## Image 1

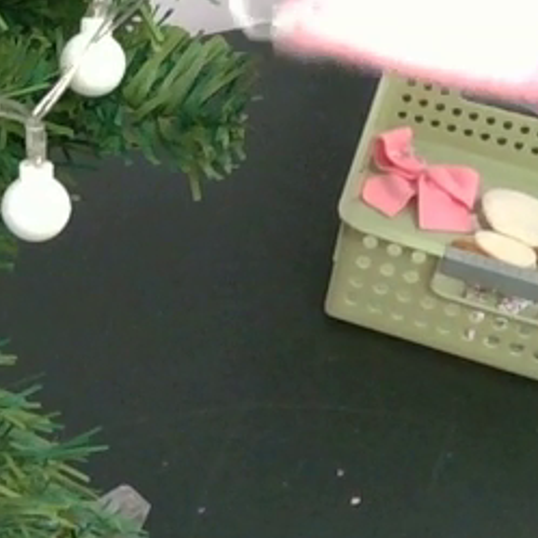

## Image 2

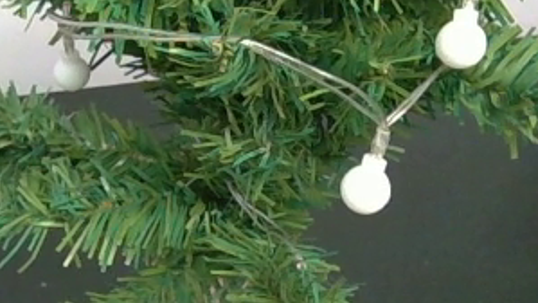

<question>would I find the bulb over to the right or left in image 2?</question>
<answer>right</answer>
